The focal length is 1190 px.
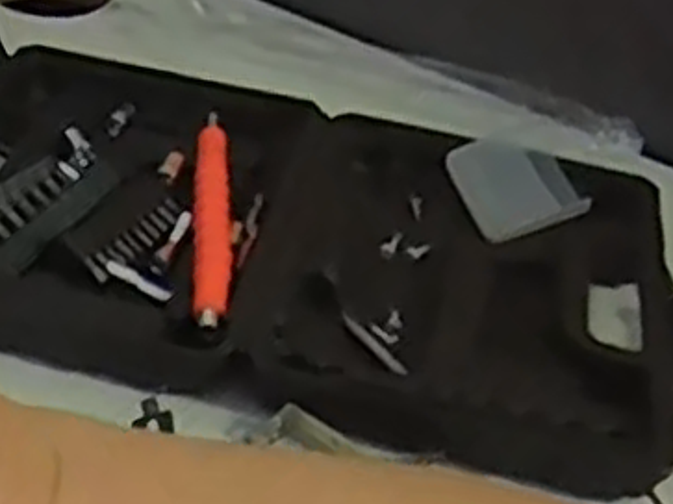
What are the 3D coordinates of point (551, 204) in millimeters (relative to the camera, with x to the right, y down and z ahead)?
(102, -22, 582)

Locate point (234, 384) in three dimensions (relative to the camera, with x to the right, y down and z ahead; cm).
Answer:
(-4.0, 5.3, 46.9)

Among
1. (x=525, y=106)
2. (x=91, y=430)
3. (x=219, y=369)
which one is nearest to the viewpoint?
(x=91, y=430)

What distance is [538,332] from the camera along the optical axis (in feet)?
1.664

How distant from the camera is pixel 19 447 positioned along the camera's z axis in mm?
249

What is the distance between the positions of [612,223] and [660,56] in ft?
0.701

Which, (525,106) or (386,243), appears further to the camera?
(525,106)

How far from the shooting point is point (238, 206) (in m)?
0.568

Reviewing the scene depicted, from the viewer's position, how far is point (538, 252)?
1.846 feet

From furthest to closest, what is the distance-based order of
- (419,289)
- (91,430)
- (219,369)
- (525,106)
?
(525,106) → (419,289) → (219,369) → (91,430)

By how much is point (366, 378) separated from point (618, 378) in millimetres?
102

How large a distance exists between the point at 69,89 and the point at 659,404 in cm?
34.1

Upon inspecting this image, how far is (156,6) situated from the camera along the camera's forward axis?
29.22 inches

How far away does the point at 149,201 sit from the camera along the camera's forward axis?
1.833 ft

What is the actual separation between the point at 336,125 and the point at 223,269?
0.146m

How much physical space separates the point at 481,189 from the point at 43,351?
0.234 m

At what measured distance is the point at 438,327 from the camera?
514mm

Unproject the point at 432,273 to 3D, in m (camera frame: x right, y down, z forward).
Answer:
(0.044, 0.010, 0.553)

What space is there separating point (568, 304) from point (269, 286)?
0.427 feet

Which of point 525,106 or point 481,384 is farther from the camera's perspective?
point 525,106

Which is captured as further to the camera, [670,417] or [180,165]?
[180,165]

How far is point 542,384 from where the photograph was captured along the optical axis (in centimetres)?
48.3

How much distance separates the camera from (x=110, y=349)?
47.3cm
